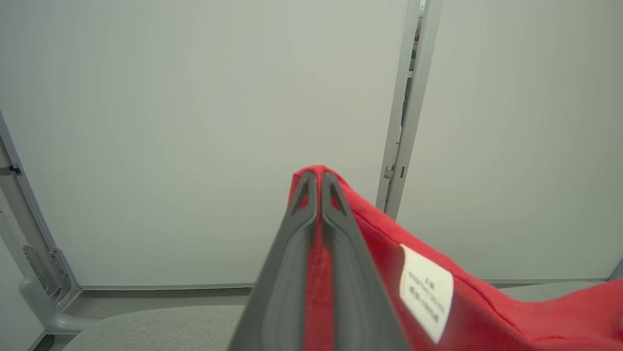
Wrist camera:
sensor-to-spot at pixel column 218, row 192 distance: 0.69 m
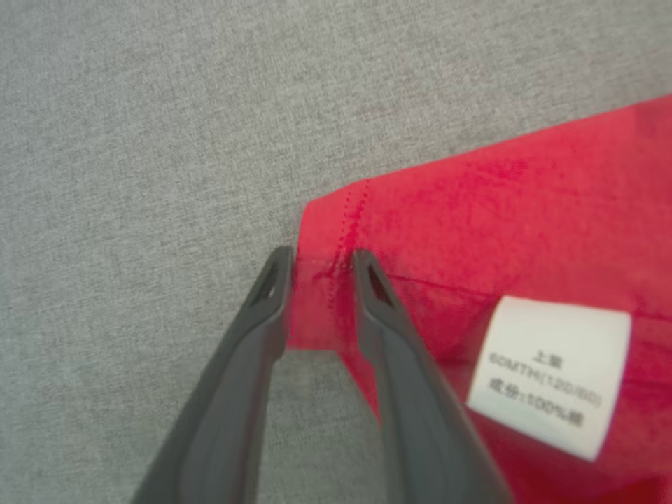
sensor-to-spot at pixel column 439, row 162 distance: 0.11 m
